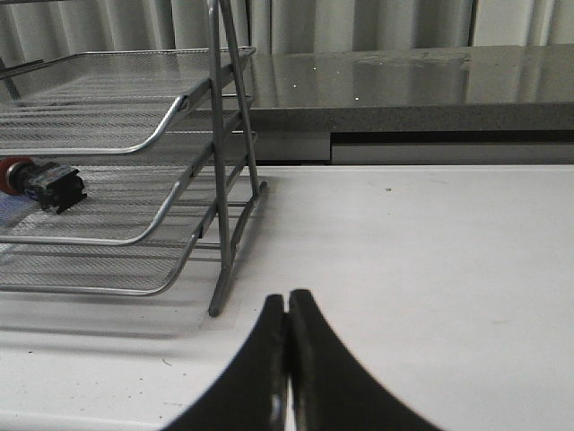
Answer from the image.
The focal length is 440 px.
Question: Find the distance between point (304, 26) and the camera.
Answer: roughly 127.6 centimeters

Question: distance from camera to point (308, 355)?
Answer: roughly 8.1 centimeters

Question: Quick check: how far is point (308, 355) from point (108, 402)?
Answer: roughly 29.6 centimeters

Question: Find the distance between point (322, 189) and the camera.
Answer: roughly 62.8 centimeters

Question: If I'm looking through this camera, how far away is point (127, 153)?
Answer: roughly 32.1 centimeters

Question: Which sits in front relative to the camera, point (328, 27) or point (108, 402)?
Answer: point (108, 402)

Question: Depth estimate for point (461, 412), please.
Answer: roughly 30.0 centimeters

